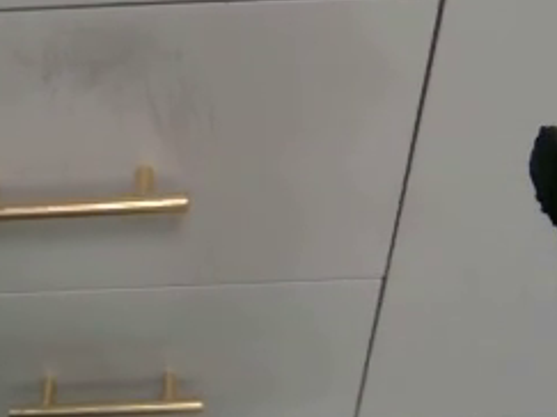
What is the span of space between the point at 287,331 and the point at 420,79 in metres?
0.237

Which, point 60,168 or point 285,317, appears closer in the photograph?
point 60,168

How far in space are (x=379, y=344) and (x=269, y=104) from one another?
26.2 centimetres

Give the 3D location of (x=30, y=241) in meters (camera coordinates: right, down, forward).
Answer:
(-0.152, 0.020, 0.441)

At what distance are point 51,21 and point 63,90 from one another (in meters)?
0.041

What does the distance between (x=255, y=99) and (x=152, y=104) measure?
0.052 meters

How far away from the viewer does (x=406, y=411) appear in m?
0.663

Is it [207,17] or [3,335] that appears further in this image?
[3,335]

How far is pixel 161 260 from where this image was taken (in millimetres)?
469

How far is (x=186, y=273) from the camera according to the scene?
48.2 cm

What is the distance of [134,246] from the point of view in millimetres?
456

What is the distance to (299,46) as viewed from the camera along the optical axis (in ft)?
1.161

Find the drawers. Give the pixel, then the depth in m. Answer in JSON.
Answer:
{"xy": [44, 95], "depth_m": 0.357}

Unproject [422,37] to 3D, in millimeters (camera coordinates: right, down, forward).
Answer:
(67, -82, 358)

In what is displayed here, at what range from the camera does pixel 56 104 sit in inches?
14.30

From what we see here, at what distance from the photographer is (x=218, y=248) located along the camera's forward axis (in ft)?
1.530

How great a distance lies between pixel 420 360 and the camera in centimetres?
60.0
